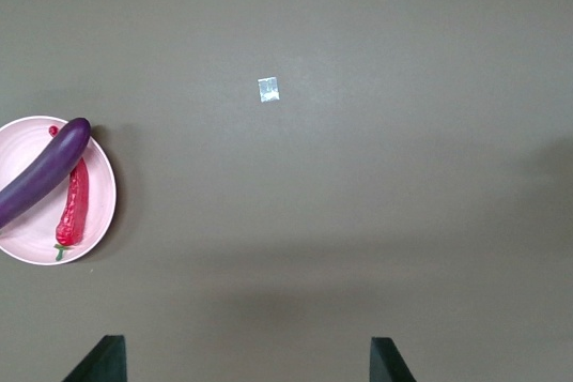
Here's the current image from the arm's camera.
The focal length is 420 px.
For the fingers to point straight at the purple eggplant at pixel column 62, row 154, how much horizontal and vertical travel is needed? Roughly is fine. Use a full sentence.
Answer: Move 25 centimetres left and 7 centimetres up to align with the purple eggplant.
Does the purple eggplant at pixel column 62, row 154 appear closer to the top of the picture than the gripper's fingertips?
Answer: Yes.
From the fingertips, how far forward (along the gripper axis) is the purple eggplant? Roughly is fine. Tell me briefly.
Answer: 35 centimetres forward.
